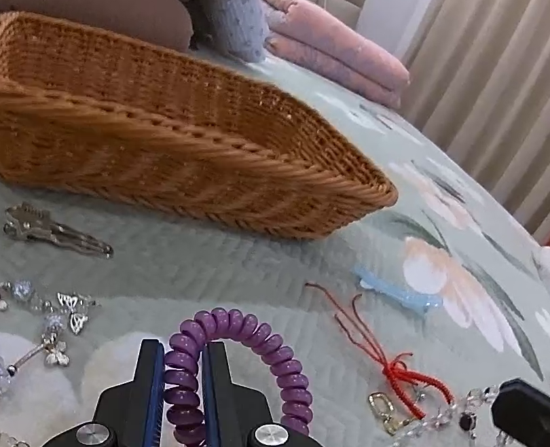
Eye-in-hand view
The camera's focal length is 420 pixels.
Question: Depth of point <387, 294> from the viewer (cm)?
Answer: 30.4 centimetres.

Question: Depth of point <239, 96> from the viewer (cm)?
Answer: 37.6 centimetres.

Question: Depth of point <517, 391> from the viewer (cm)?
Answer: 13.7 centimetres.

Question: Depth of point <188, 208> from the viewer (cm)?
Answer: 24.2 centimetres.

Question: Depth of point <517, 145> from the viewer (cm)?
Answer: 166.1 centimetres.

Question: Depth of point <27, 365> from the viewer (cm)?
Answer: 12.3 centimetres.

